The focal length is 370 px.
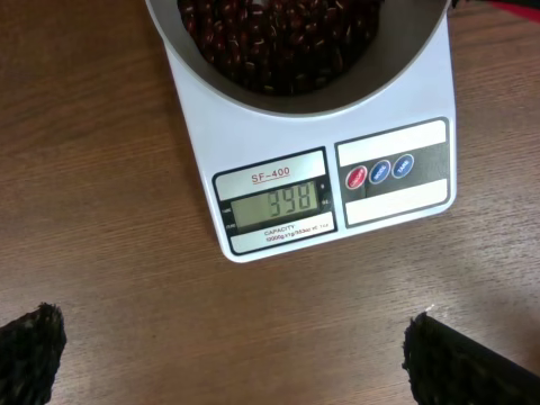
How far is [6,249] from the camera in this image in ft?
0.741

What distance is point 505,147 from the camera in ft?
0.832

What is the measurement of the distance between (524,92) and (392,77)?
151mm

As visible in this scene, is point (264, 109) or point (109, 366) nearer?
point (264, 109)

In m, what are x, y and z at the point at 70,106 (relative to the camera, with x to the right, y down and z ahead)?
(-0.121, -0.058, 0.212)

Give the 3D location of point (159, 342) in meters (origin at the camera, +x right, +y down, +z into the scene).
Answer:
(-0.079, 0.100, 0.255)

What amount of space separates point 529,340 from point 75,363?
13.40 inches

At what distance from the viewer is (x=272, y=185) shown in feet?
0.716

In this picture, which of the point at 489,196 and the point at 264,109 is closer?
the point at 264,109

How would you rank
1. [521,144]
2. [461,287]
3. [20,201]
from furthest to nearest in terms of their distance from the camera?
[461,287]
[521,144]
[20,201]

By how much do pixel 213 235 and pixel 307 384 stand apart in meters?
0.138

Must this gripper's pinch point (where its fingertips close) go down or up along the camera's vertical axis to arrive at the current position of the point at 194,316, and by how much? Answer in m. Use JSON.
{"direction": "down", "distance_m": 0.047}

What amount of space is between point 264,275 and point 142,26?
0.573 feet

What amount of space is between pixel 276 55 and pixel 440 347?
0.523 feet

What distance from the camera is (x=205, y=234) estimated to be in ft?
0.791

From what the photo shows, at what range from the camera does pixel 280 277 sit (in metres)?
0.255

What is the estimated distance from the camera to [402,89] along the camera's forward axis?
21.2cm

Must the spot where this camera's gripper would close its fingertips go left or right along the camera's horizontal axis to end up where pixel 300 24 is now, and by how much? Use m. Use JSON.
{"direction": "right", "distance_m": 0.024}

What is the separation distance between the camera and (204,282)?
249mm

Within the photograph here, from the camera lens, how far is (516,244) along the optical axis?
0.272 meters

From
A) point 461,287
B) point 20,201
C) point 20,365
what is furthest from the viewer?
point 461,287

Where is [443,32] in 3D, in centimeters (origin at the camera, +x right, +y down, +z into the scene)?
(9.6, -9.4, 20.9)

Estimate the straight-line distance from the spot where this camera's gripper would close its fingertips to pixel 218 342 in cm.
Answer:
18.2

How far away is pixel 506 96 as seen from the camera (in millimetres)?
245

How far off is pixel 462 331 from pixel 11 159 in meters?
0.337

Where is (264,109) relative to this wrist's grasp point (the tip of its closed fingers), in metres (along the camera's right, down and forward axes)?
(0.006, -0.073, 0.058)

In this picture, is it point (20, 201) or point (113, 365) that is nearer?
point (20, 201)
